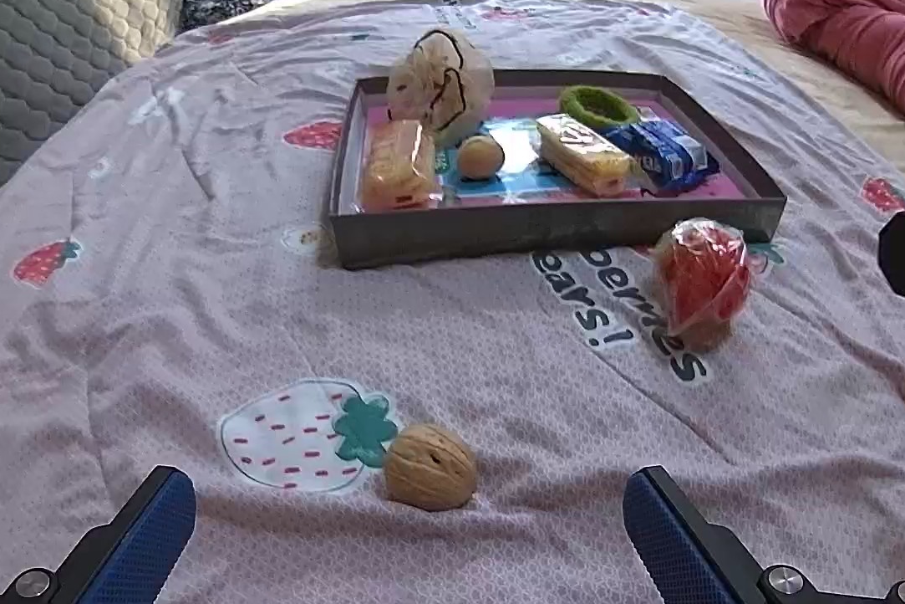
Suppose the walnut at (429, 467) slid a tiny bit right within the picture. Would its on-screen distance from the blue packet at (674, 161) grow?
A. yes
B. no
B

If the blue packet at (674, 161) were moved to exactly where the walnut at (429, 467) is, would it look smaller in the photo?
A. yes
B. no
B

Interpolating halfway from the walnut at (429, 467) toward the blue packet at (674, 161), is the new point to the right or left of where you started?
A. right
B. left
A

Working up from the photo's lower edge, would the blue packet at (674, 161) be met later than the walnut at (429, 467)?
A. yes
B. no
A

